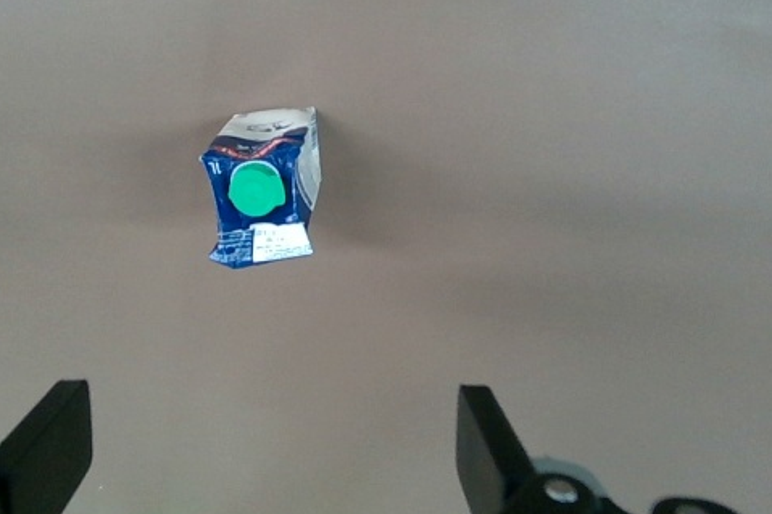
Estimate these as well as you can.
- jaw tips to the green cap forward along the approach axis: 22.1 centimeters
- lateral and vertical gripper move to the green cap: left 2.5 centimeters, up 2.4 centimeters
